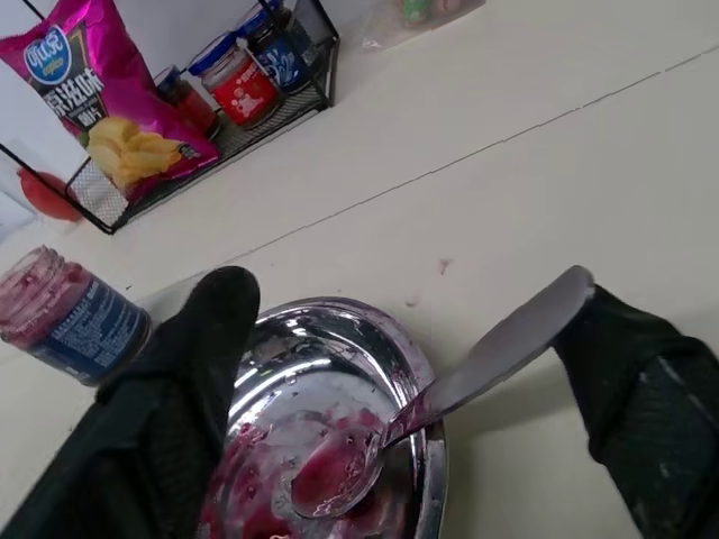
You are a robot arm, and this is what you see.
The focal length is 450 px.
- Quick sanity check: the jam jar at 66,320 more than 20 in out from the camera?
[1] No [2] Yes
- [1] No
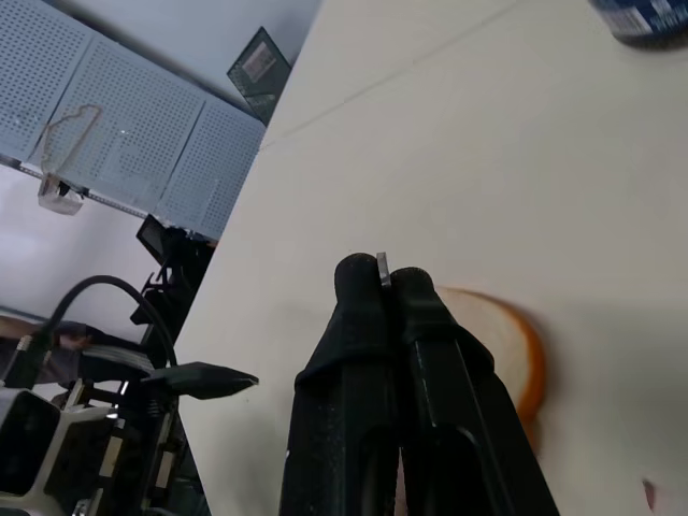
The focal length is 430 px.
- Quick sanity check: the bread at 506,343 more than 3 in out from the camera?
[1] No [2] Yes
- [2] Yes
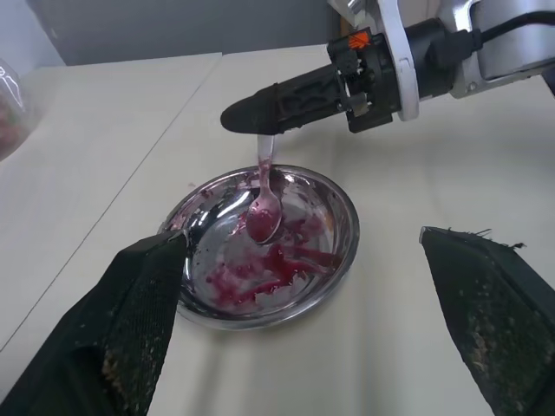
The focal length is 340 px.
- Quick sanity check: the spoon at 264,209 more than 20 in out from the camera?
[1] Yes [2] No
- [2] No
